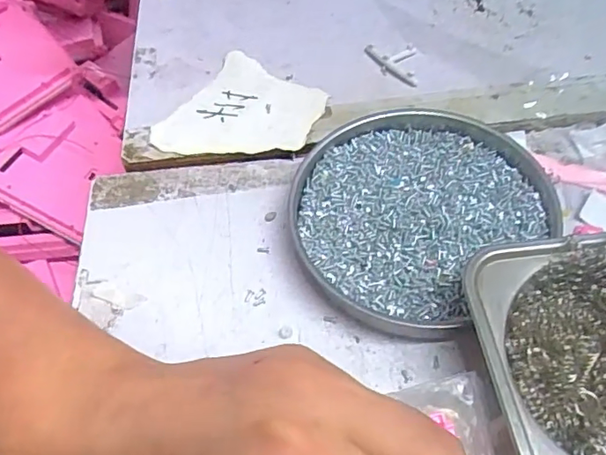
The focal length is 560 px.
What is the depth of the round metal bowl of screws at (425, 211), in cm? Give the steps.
Edges: (332, 301), (506, 135)
True size: about 13.2 cm
Size in pixels = sqrt((506 - 332)^2 + (301 - 135)^2) = 240 px
Depth = focal length * true size / size in pixels = 560 * 13.2 / 240 = 30.8 cm
